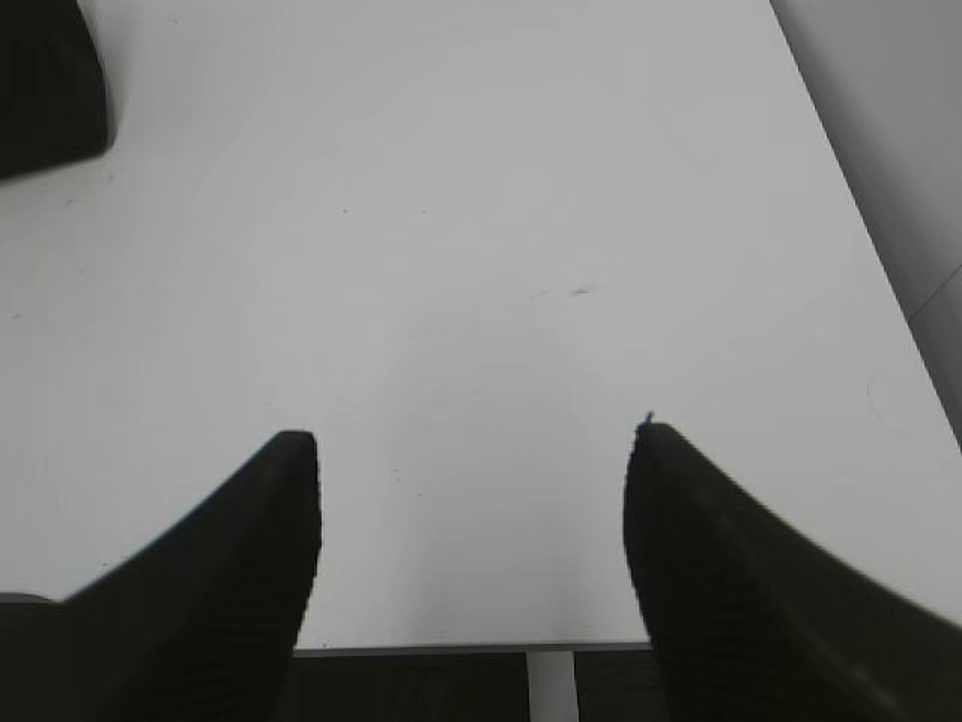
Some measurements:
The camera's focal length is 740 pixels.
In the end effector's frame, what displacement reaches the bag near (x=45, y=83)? 0.227 m to the left / 0.030 m up / 0.328 m forward.
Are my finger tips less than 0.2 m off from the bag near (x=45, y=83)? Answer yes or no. No.
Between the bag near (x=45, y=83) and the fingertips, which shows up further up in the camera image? The bag near (x=45, y=83).
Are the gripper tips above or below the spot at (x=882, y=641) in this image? Above.
